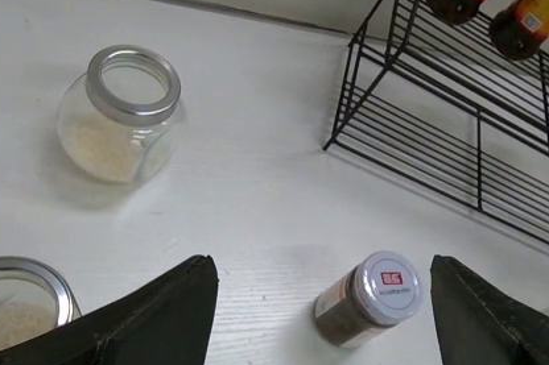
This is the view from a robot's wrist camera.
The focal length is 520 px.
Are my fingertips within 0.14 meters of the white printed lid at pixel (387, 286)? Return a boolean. False
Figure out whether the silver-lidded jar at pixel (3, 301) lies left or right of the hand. Should be left.
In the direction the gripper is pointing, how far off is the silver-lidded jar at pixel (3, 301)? 10.1 centimeters more.
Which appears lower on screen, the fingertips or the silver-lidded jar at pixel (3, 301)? In the photo, the silver-lidded jar at pixel (3, 301) appears lower than the fingertips.
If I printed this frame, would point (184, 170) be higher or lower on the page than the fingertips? Point (184, 170) is higher in the frame.
